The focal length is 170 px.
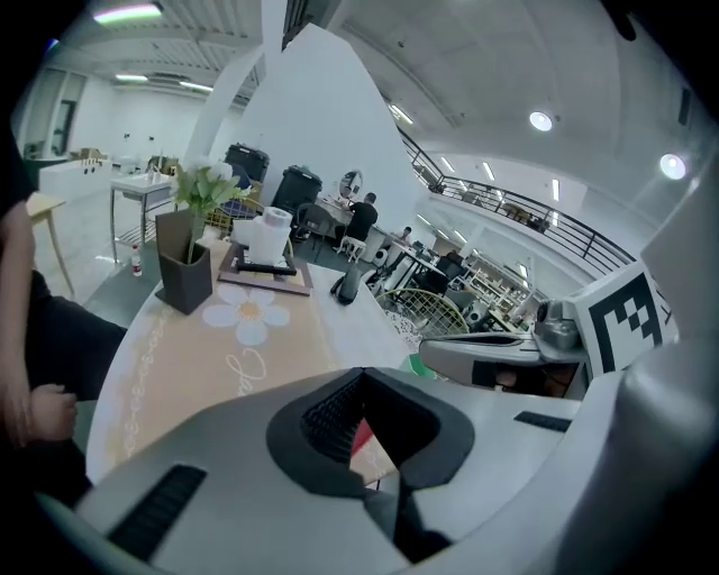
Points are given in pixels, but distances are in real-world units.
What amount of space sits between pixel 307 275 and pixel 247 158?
218.6cm

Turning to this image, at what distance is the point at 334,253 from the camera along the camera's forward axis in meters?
2.982

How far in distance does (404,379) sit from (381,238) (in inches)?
141.67

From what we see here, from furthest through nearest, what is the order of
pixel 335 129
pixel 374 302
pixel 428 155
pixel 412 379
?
1. pixel 428 155
2. pixel 335 129
3. pixel 374 302
4. pixel 412 379

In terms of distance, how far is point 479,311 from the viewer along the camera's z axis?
3.080 m

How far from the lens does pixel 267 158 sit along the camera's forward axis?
174.5 cm

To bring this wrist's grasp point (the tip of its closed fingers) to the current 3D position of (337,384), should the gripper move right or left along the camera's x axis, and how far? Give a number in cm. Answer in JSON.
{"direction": "left", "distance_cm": 2.0}

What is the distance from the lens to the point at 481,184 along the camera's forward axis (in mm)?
3828

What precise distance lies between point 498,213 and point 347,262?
4346mm

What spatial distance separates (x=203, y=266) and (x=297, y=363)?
24.3cm

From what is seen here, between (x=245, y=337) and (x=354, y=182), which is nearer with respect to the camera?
(x=245, y=337)

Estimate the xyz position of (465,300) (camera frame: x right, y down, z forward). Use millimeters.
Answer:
(1518, 203, 2209)

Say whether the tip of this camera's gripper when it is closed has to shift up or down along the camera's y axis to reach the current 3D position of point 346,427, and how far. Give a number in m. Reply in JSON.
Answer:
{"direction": "down", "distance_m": 0.028}

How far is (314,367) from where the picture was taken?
0.284 metres

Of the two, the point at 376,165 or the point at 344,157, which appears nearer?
the point at 344,157

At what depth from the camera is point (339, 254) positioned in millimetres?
3095

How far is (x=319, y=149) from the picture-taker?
2333 mm

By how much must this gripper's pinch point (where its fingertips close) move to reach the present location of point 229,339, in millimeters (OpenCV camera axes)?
(-229, 37, 129)

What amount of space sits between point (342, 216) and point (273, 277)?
2.850 metres

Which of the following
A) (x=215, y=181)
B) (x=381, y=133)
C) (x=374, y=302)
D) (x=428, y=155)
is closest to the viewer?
(x=215, y=181)

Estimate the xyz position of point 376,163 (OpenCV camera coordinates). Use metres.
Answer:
(0.332, -2.468, 2.946)

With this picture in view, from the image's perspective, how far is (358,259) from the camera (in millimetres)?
3402

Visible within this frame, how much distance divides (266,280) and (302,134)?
3002mm

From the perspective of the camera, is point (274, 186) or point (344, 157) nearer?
point (274, 186)

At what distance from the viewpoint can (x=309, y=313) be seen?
0.398m

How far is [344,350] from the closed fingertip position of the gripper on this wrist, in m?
0.262

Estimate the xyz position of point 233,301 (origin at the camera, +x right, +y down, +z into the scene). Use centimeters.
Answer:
(-26.5, 3.2, 30.4)
